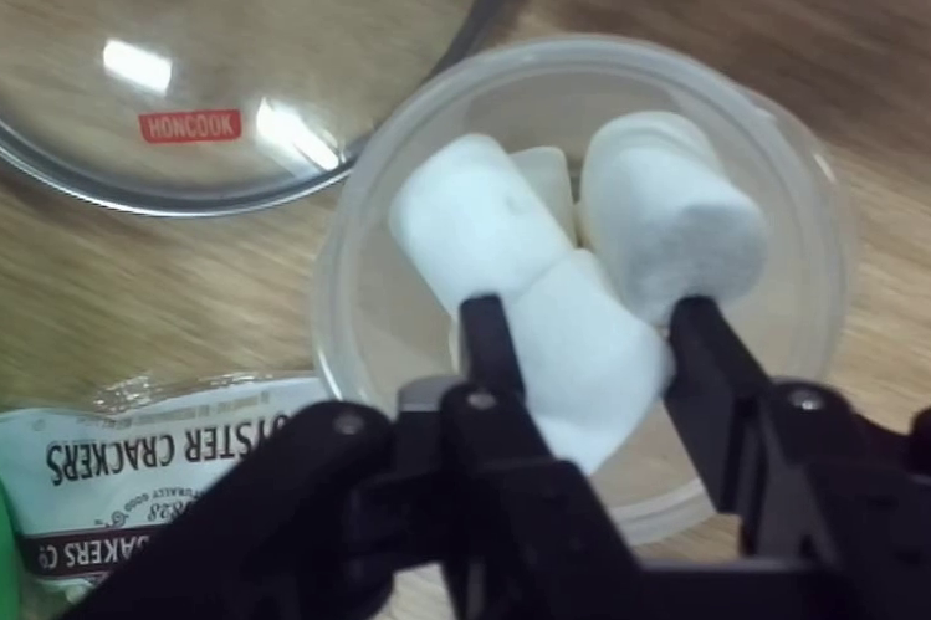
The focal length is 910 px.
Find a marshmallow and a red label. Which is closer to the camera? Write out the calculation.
Marshmallow: pixel (594, 355), depth ~ 15.2 cm
Red label: pixel (197, 126), depth ~ 21.5 cm
Comparison: 15.2 < 21.5
Closer to the camera: marshmallow
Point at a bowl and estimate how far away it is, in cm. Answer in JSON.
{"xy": [533, 95], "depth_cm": 18.0}
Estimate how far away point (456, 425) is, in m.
0.120
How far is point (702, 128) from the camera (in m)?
0.176
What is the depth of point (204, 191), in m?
0.230
